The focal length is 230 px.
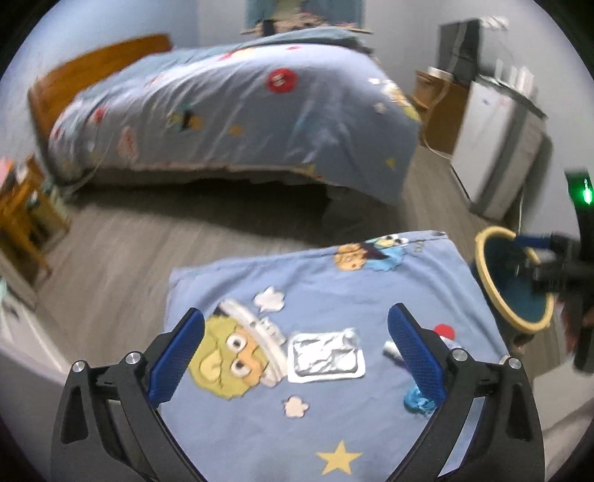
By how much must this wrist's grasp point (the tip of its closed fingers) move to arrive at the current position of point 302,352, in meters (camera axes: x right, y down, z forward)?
(0.007, 0.106, 0.147)

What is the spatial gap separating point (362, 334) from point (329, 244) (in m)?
0.426

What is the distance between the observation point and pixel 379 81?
42.6cm

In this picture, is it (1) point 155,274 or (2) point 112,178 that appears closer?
(1) point 155,274

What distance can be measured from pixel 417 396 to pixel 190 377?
29.4 cm

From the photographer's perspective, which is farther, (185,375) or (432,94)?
(432,94)

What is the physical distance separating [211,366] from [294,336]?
12.2 cm

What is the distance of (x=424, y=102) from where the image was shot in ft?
3.711

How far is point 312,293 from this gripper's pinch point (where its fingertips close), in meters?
0.208

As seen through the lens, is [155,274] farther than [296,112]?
Yes

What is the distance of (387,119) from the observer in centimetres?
44.2

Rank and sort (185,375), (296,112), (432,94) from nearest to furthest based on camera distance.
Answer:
1. (185,375)
2. (296,112)
3. (432,94)

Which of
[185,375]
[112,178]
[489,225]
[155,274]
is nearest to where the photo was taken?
[185,375]

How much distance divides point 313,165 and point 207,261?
16.32 inches

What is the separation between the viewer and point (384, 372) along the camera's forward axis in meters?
0.253

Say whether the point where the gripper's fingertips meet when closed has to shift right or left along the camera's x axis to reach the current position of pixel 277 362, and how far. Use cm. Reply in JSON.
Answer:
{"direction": "left", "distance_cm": 2.5}

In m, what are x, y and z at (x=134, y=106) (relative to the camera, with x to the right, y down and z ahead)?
(-0.591, -0.502, 0.553)

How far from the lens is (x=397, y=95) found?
0.425 m

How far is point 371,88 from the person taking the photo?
42.4 centimetres

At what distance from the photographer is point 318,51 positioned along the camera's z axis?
17.74 inches

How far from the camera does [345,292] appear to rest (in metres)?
0.334

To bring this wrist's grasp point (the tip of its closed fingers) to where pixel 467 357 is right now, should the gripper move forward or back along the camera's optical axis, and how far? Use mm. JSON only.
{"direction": "back", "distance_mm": 71}

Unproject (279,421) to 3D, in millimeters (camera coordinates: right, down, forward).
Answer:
(-22, 213, 215)

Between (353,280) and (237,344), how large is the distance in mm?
198

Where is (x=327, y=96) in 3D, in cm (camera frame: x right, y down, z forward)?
(7.2, -35.2, 45.4)

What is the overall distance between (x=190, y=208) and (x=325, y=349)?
757mm

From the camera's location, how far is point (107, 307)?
20.97 inches
